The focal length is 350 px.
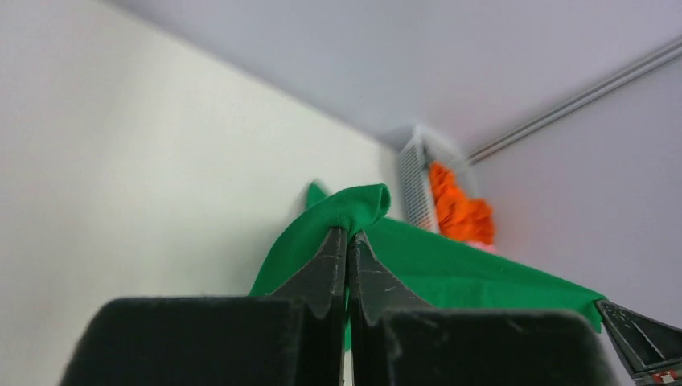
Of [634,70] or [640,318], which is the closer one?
[640,318]

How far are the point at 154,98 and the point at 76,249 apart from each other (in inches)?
10.56

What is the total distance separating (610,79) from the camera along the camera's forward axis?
2.693 feet

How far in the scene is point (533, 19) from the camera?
26.55 inches

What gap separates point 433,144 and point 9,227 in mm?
878

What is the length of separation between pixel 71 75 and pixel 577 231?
102.1 cm

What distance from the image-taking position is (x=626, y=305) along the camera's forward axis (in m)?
0.705

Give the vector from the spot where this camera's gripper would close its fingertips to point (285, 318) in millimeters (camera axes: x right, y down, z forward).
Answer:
(-6, -7, -115)

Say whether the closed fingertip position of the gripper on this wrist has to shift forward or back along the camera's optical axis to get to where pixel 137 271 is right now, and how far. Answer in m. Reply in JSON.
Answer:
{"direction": "forward", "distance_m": 0.287}

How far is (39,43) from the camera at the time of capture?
47.8 centimetres

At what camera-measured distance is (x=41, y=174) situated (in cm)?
41.1

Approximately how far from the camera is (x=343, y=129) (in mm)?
880

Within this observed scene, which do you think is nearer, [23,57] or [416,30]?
[23,57]

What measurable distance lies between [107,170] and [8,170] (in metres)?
0.095

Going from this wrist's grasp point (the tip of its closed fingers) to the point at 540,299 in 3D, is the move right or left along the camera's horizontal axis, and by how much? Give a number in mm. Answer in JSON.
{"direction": "right", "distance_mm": 202}

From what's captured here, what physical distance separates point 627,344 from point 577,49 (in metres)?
0.626

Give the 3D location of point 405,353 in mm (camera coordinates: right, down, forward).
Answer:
(5, 14, 31)

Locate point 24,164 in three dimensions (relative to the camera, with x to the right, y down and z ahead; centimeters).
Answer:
(-38.1, -3.4, 40.6)

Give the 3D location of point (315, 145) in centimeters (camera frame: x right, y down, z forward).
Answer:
(-7.0, -10.5, 77.7)

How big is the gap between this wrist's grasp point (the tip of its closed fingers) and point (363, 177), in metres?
0.701

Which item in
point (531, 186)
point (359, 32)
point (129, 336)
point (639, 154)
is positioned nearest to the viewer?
point (129, 336)

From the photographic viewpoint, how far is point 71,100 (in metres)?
0.471

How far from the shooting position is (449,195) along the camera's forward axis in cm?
86.8

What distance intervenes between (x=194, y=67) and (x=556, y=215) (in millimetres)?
880

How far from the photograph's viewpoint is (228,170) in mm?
594

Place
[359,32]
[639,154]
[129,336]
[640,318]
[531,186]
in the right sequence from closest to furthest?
[129,336]
[640,318]
[359,32]
[639,154]
[531,186]
